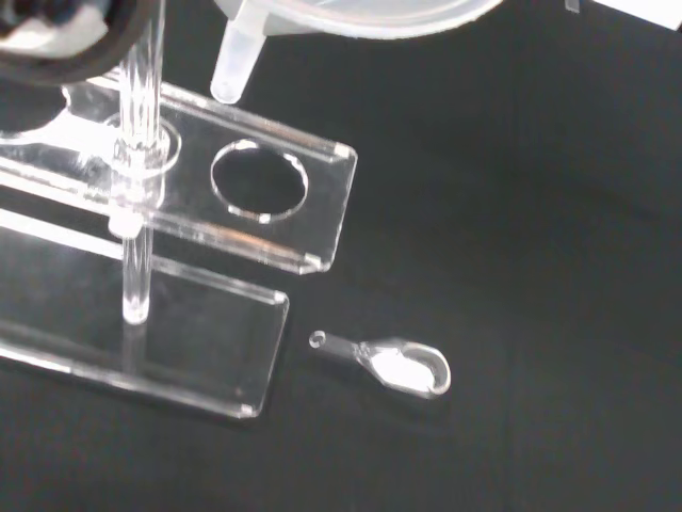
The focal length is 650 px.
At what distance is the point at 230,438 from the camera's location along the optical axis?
0.429 meters

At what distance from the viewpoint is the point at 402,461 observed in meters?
0.454

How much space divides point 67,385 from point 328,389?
0.172m

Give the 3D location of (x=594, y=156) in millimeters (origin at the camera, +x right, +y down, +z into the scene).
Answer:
(258, -104, 678)

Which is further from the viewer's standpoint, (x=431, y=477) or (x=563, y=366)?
(x=563, y=366)

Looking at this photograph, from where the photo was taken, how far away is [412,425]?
1.542 ft

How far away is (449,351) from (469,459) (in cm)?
8.2

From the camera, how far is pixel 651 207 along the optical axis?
0.663 metres

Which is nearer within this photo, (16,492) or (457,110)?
(16,492)

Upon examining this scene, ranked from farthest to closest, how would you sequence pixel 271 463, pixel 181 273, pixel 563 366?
1. pixel 563 366
2. pixel 181 273
3. pixel 271 463

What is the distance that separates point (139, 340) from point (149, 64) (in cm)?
23.8

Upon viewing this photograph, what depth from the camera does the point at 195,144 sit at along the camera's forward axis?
0.988ft

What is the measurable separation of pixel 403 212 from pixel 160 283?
21.6 centimetres

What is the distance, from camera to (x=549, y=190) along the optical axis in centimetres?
63.4

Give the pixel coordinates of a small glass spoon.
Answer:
(401,367)

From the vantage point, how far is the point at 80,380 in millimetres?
421

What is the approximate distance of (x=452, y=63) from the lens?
690 millimetres

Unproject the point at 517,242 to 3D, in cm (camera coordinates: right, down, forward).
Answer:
(15.6, -1.3, 58.8)
